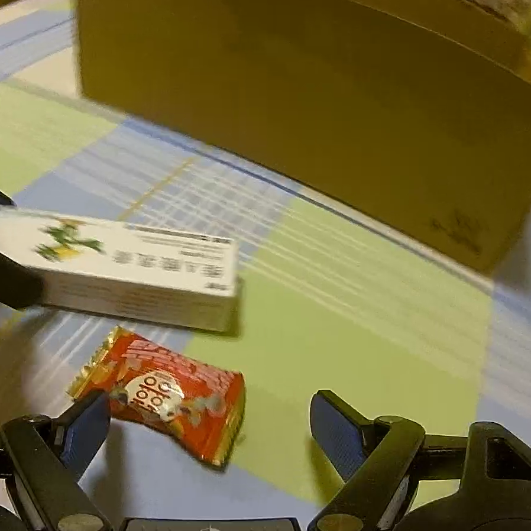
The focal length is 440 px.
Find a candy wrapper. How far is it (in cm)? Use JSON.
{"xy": [192, 401], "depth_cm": 16.8}
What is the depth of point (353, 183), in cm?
26.5
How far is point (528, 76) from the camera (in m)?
0.266
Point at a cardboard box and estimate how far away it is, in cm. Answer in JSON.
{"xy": [353, 78], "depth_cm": 21.5}
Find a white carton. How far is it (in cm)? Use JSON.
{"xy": [107, 268], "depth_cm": 19.2}
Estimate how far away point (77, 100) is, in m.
0.332
